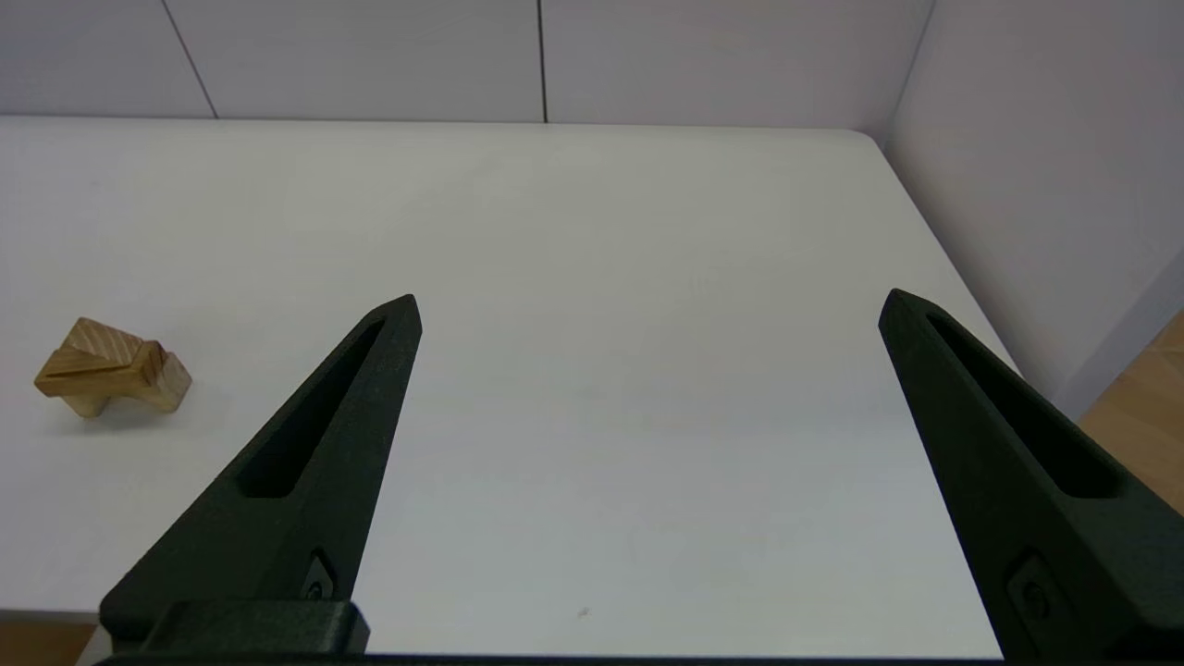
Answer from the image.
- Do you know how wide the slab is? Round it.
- About 8 cm.
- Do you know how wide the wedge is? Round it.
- About 8 cm.
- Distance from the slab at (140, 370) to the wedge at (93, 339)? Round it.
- About 4 cm.
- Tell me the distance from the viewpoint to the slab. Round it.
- About 38 cm.
